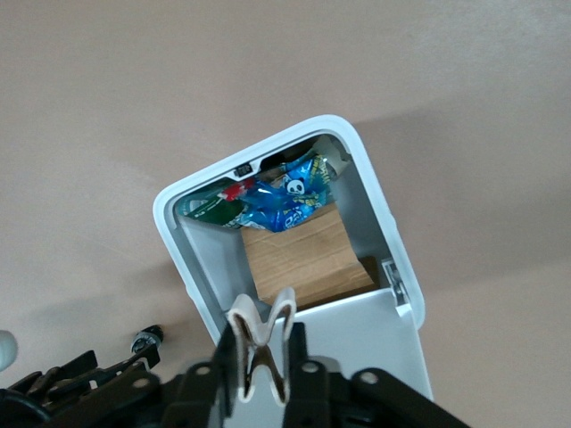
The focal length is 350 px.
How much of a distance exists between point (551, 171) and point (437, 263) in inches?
4.60

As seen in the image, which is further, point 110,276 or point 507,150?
point 110,276

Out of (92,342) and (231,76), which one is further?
(92,342)

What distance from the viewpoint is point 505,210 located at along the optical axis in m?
0.292

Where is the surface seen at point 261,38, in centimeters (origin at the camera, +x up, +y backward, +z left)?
(15.8, -30.7, 2.3)

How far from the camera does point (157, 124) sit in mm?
350

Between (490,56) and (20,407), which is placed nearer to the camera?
(20,407)

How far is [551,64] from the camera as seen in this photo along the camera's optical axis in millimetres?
261

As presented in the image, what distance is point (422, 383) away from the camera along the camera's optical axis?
0.187 meters

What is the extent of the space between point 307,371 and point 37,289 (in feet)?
1.543

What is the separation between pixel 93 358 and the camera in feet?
1.083

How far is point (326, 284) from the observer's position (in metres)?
0.241

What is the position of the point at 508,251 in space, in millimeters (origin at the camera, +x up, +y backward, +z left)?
(-32, -298, -192)

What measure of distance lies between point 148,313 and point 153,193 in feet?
0.482

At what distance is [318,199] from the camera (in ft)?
0.789

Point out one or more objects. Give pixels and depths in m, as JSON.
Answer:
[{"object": "brown board", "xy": [300, 254], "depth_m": 0.243}, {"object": "open bin", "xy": [178, 223], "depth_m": 0.244}, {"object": "blue wrapper", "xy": [285, 201], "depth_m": 0.243}]

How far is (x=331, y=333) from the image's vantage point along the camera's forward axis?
0.229 m

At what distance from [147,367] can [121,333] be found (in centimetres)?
9.1
